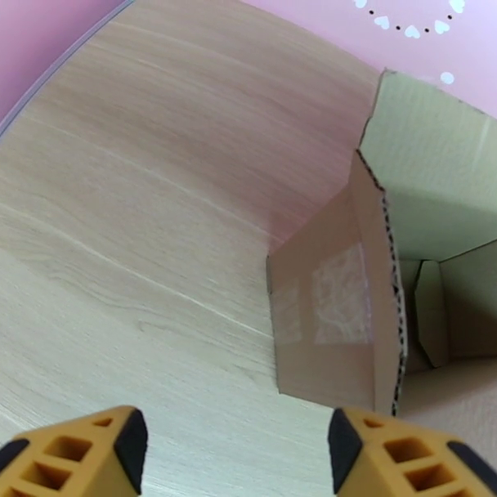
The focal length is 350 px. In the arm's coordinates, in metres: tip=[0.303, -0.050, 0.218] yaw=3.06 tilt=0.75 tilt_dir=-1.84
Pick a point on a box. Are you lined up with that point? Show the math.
Box: pixel (414, 287)
Spot straight below the gripper: (193, 368)
Gap right in the image: about 0.247 m
Gap up in the image: about 0.077 m
Image right, in the arm's axes = (cos(yaw), sin(yaw)) = (cos(3.06), sin(3.06)) = (-0.997, 0.082)
Image up, in the arm's axes = (-sin(yaw), cos(yaw)) = (-0.082, -0.997)
Move = gap right * image right + gap up * image up = 0.247 * (-0.997, 0.082) + 0.077 * (-0.082, -0.997) = (-0.253, -0.057) m
Goal = tip + move = (0.303, -0.050) + (-0.253, -0.057) = (0.050, -0.107) m
Length of the move = sqrt((-0.253)^2 + (-0.057)^2) = 0.259 m
Lined up (within 0.02 m)? 0.259 >= 0.02, so no
